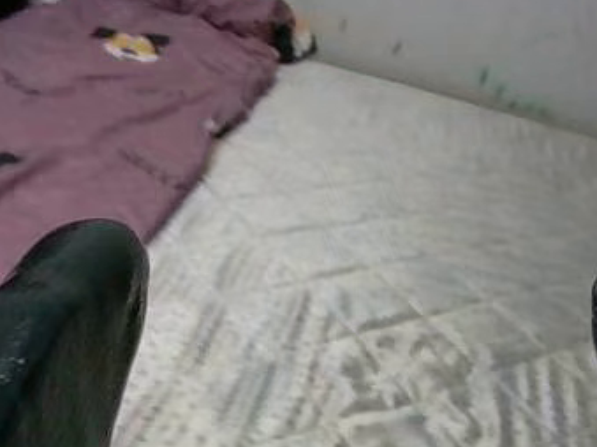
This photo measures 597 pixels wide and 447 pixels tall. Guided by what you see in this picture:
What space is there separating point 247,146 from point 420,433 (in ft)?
1.769

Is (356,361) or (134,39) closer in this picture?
(356,361)

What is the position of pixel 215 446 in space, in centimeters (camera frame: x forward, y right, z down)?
(55.3, -6.4, 17.3)

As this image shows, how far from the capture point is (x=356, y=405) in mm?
621

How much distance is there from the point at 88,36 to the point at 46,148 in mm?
415

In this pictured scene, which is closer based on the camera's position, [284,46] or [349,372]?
[349,372]

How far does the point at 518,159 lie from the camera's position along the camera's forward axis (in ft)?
3.935

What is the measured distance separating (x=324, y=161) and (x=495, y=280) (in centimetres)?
31.7

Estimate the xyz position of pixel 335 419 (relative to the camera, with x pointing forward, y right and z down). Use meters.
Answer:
(0.602, 0.031, 0.167)

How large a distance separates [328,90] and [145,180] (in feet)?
1.779

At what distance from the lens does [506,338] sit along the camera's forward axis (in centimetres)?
74.6

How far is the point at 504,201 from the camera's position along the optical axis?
103.9cm

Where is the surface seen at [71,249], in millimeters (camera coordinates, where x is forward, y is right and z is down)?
(90, -28, 3)

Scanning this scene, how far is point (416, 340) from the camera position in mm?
716

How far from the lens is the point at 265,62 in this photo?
49.81 inches

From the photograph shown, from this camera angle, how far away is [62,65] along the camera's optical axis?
1075mm

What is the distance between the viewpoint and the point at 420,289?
79.7cm

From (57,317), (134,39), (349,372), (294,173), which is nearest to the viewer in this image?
(57,317)

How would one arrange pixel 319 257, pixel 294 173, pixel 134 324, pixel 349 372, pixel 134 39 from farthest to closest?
pixel 134 39
pixel 294 173
pixel 319 257
pixel 349 372
pixel 134 324

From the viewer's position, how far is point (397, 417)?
61.6cm

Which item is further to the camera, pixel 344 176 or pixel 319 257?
pixel 344 176

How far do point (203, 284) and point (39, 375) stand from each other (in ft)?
2.189

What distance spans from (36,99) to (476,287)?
62.8 cm
